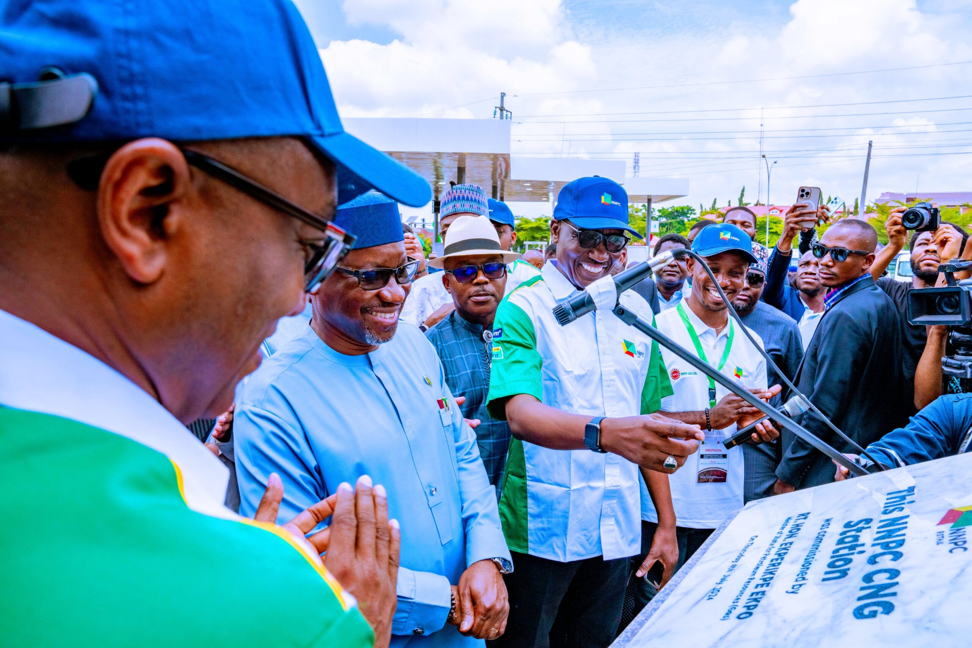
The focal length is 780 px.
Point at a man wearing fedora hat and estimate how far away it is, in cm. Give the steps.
Pixel: (472, 327)
Edge pixels: (467, 216), (498, 490)
Apparent span = √((498 - 467)² + (490 - 216)²) = 276 px
Real span ≈ 94.4 cm
Distance from the camera = focal length × real span / apparent span = 780 × 94.4 / 276 = 266.8 cm
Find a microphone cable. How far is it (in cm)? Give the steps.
Pixel: (771, 360)
Edge pixels: (677, 249), (882, 469)
Apparent span = √((882 - 677)² + (469 - 249)²) = 301 px
Real span ≈ 56.0 cm
Distance from the camera = focal length × real span / apparent span = 780 × 56.0 / 301 = 145.1 cm
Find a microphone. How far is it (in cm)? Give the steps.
Pixel: (611, 287)
Edge pixels: (557, 318), (684, 249)
Apparent span = √((684 - 557)² + (318 - 249)²) = 145 px
Real span ≈ 25.9 cm
Distance from the camera = focal length × real span / apparent span = 780 × 25.9 / 145 = 139.3 cm
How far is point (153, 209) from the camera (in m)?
0.741
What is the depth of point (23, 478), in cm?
64.7
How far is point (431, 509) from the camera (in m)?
1.585
